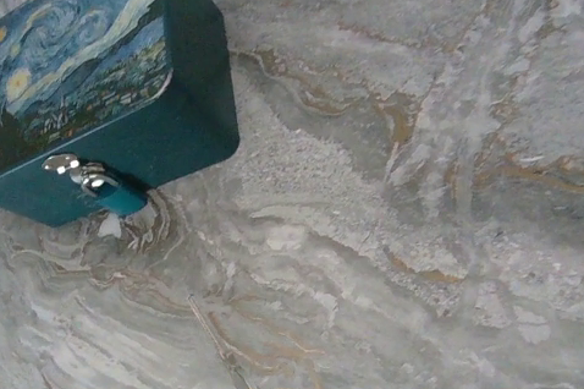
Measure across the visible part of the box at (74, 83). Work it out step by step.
Physical size ≈ 15.2 cm
Endpoints: (28, 0), (142, 202)
Size in pixels = √((142 − 28)² + (202 − 0)²) = 232 px
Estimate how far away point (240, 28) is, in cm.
32.5
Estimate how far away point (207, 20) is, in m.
0.300
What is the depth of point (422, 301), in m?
0.223
